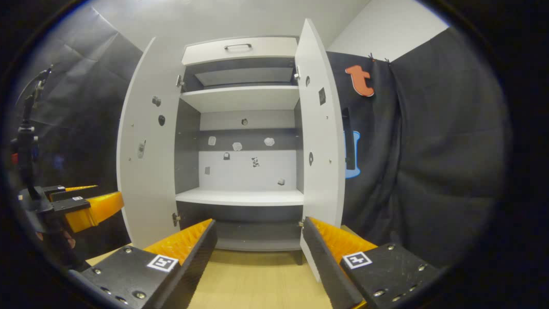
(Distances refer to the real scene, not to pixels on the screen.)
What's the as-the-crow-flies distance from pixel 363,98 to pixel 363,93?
1.8 in
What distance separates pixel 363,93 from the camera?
34.9 in
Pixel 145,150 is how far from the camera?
13.9 in
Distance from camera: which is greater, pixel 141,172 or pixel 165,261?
pixel 141,172
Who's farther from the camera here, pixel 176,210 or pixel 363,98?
pixel 363,98
